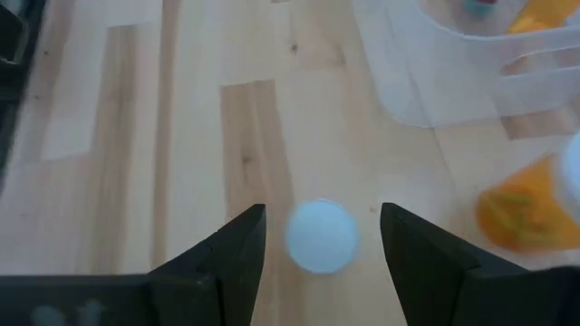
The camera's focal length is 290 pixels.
In image terms, is the orange bottle at pixel column 528, row 208 left of the end effector? Answer yes or no. no
Find the depth of the orange bottle at pixel column 528, row 208. about 12.5 centimetres
